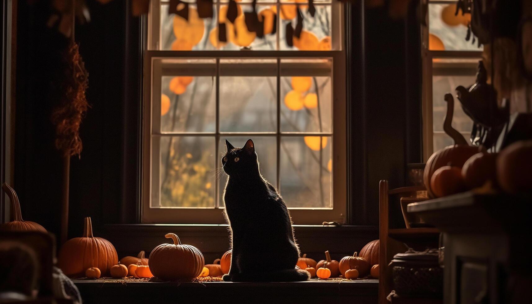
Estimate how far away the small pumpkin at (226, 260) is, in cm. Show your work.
Edge pixels: (227, 251), (224, 274)
Real size ≈ 12.9 cm
Size in pixels = √((227 − 224)² + (274 − 251)²) = 23 px
Focal length ≈ 560 px
Depth = focal length × real size / size in pixels = 560 × 12.9 / 23 = 314.1 cm
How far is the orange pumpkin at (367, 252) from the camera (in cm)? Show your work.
Edge pixels: (371, 241), (371, 266)
Real size ≈ 13.7 cm
Size in pixels = 266 − 241 = 25 px
Depth = focal length × real size / size in pixels = 560 × 13.7 / 25 = 306.9 cm
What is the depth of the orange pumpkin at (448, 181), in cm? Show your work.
Edge pixels: (430, 185), (462, 177)
Real size ≈ 9.4 cm
Size in pixels = √((462 − 430)² + (185 − 177)²) = 33 px
Depth = focal length × real size / size in pixels = 560 × 9.4 / 33 = 159.5 cm
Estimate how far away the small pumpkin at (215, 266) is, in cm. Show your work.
Edge pixels: (214, 260), (221, 276)
Real size ≈ 9.4 cm
Size in pixels = √((221 − 214)² + (276 − 260)²) = 17 px
Depth = focal length × real size / size in pixels = 560 × 9.4 / 17 = 309.6 cm
